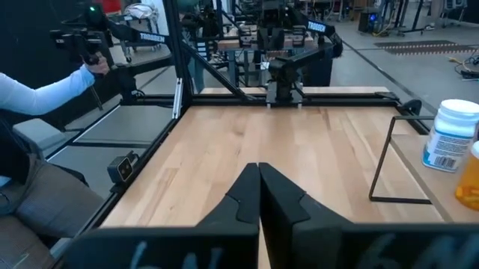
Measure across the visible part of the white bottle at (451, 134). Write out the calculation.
Actual span ≈ 9.1 cm
Opposite edges: (439, 169), (464, 100)
Span in pixels = √((464 - 439)² + (169 - 100)²) = 73 px
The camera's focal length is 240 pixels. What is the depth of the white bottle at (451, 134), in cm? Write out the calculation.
Distance from the camera = focal length · actual span / span in pixels = 240 · 9.1 / 73 = 29.9 cm
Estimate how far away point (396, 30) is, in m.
5.12
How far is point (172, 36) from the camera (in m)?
0.79
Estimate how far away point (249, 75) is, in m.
3.26
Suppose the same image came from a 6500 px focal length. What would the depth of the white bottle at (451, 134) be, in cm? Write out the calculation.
Distance from the camera = focal length · actual span / span in pixels = 6500 · 9.1 / 73 = 810.3 cm
